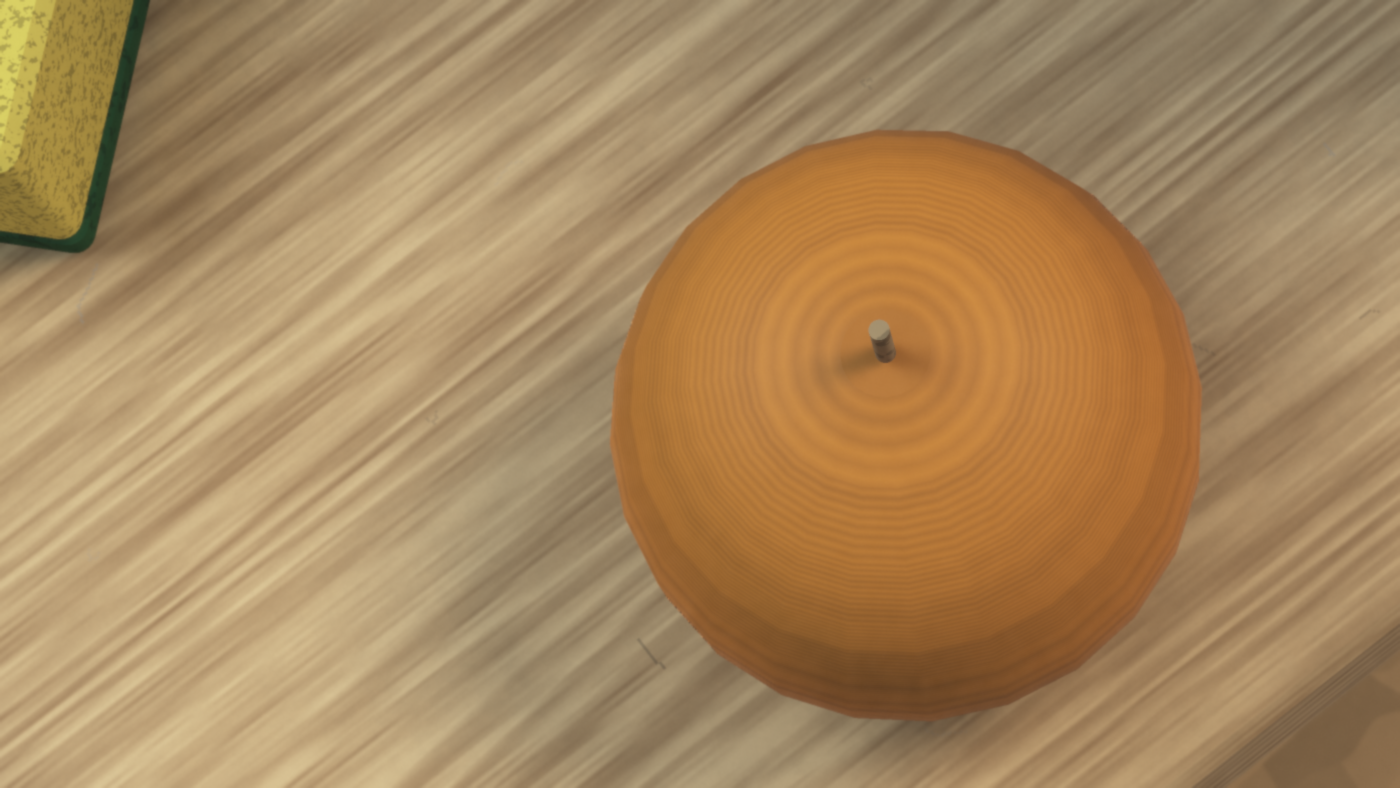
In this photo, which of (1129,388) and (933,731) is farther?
(933,731)

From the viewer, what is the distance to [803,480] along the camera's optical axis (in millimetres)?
445

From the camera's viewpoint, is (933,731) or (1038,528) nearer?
(1038,528)

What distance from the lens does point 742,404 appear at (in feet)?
1.473

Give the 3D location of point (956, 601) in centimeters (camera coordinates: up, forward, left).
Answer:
(-2.5, 44.8, -3.1)

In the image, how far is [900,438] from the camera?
44.3cm

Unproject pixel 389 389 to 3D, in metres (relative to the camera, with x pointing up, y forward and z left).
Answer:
(0.001, 0.525, 0.044)

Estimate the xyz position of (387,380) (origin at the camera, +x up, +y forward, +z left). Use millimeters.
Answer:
(2, 526, 44)

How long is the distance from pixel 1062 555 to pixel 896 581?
0.021m

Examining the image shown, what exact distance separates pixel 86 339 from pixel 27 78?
1.84 inches

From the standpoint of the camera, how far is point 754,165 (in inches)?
20.75

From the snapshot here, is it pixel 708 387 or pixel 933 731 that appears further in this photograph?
pixel 933 731

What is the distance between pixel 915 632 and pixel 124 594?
12.9 cm

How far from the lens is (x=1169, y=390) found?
0.458m

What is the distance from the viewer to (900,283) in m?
0.448

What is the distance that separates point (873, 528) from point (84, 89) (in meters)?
0.145

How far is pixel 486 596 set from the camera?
0.516 metres

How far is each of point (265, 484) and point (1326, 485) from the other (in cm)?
14.8

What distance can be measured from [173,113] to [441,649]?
9.0 centimetres

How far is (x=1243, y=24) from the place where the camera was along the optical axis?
0.524 meters

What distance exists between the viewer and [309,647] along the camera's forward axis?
20.36 inches
